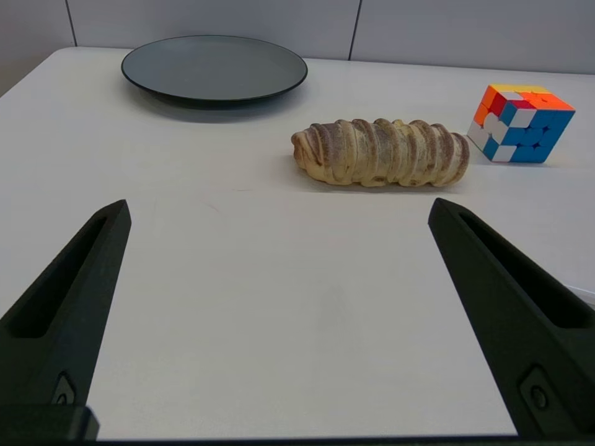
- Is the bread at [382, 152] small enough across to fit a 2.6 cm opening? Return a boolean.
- False
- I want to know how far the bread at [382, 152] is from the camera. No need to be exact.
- 32 cm.
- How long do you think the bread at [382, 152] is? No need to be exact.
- 14 cm.
